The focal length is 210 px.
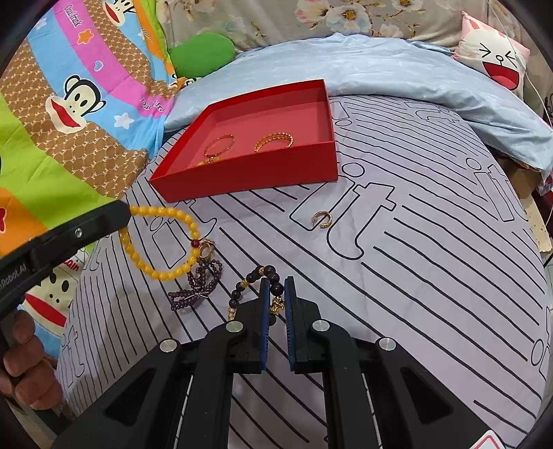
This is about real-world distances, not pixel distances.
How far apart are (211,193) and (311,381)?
0.753 ft

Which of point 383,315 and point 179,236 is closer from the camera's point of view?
point 383,315

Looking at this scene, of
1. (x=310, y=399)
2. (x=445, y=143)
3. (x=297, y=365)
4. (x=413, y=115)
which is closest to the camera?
(x=297, y=365)

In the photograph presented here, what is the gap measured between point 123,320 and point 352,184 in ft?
1.00

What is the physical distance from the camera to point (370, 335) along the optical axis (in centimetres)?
12.9

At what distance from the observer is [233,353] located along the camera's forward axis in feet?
0.22

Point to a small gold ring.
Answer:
(321, 219)

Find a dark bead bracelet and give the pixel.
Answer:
(257,273)

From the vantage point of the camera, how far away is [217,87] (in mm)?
507

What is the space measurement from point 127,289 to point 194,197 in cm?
15.3

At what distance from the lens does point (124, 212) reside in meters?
0.11

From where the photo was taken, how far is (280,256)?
188 mm

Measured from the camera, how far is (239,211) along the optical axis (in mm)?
232

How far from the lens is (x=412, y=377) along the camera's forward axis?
48 millimetres

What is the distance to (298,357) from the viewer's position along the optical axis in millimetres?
66

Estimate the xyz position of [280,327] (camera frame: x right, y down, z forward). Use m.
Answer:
(0.002, 0.073, 0.152)

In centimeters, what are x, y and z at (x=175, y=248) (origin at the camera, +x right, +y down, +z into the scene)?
(-11.9, 1.9, 22.9)

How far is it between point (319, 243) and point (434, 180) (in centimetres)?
14.9

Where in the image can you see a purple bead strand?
(196, 290)

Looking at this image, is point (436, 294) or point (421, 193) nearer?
point (436, 294)
